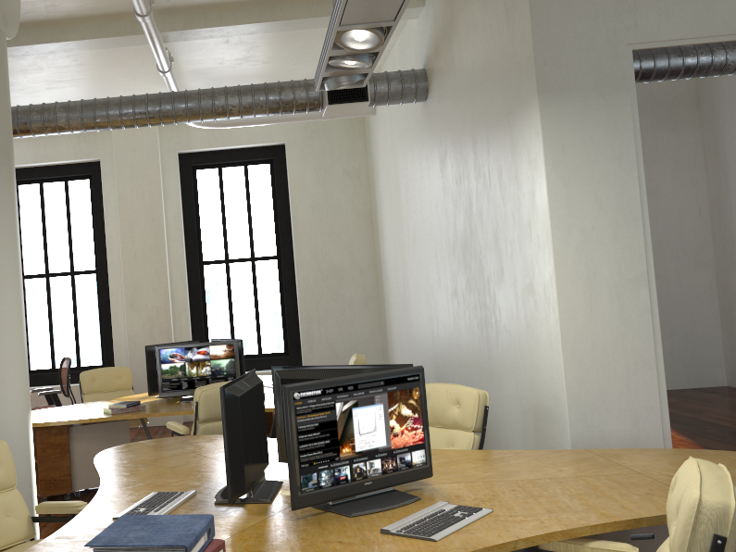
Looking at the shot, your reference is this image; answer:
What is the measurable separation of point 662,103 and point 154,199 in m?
7.35

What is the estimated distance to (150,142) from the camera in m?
11.5

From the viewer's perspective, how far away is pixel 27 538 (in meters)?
3.99

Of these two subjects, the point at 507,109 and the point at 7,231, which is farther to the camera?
the point at 507,109

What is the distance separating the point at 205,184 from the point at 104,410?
12.6 m

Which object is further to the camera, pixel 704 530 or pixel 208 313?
pixel 208 313

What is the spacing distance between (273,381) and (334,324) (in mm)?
7648

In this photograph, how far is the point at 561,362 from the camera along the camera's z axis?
527cm

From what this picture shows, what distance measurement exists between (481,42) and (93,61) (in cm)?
451

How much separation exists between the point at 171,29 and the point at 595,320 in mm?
4748

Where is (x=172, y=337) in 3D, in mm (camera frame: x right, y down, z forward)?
(-2761, 883, 11451)

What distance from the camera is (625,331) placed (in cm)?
531

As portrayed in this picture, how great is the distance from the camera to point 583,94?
533cm

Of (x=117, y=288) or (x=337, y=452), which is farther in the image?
(x=117, y=288)

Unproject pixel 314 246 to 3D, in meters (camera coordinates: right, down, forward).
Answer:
(-0.78, -0.42, 12.01)

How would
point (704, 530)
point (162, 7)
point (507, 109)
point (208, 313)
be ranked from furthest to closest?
point (208, 313) → point (162, 7) → point (507, 109) → point (704, 530)

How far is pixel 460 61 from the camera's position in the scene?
6.91 meters

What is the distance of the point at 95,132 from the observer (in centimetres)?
1162

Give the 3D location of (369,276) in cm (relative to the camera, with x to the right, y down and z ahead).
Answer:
(1, 1, 1210)

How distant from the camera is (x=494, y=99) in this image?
6.12 m

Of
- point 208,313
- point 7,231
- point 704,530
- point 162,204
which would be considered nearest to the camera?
point 704,530

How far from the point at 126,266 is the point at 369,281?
3.52 m

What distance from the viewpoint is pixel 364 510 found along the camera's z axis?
11.3 feet
